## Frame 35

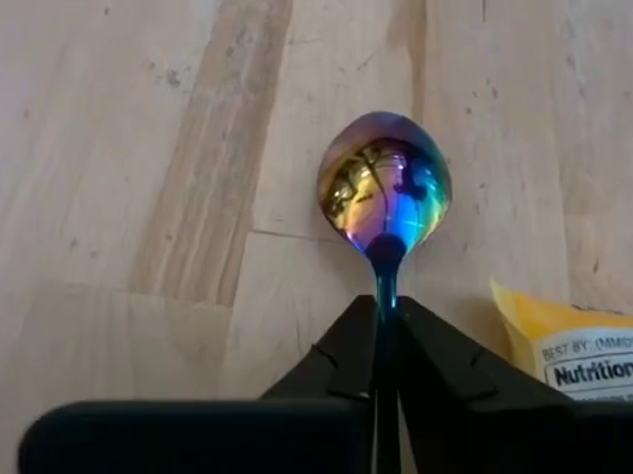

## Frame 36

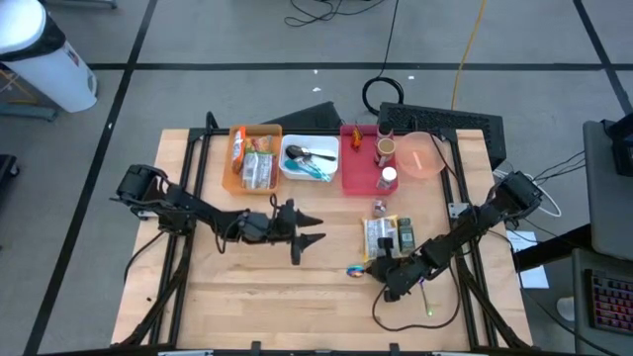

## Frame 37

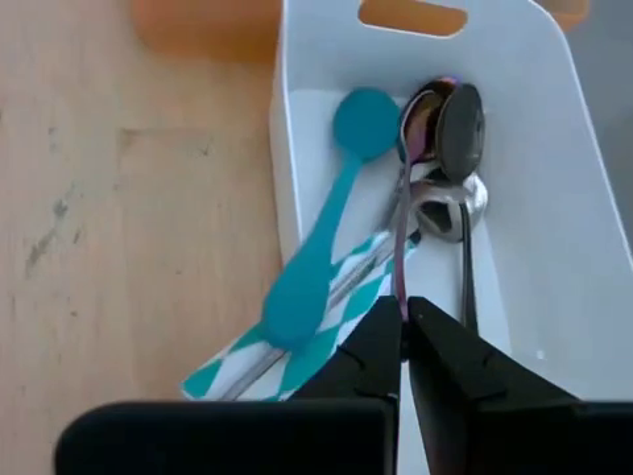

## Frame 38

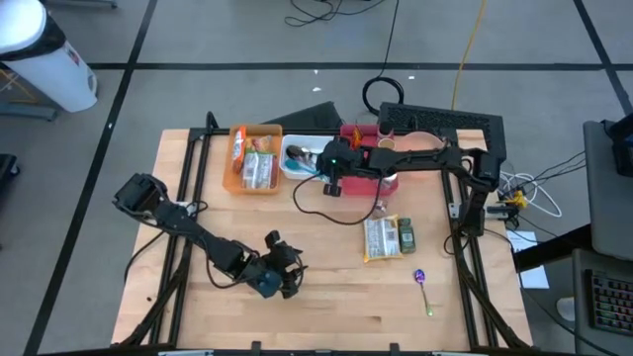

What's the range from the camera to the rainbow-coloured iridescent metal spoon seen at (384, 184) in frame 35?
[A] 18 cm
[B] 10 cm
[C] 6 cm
B
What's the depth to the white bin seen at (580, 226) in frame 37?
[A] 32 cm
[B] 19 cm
B
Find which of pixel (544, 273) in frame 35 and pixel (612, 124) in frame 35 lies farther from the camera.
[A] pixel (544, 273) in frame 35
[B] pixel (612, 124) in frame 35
B
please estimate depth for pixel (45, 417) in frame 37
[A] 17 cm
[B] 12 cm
A
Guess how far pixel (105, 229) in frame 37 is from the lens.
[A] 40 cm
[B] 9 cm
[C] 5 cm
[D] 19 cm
D
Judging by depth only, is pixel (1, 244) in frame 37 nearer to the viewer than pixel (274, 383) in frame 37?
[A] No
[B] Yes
A
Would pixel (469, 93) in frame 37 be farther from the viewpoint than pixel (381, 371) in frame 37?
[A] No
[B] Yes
B
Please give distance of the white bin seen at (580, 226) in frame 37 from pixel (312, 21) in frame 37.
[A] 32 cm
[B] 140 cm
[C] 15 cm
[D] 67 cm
C
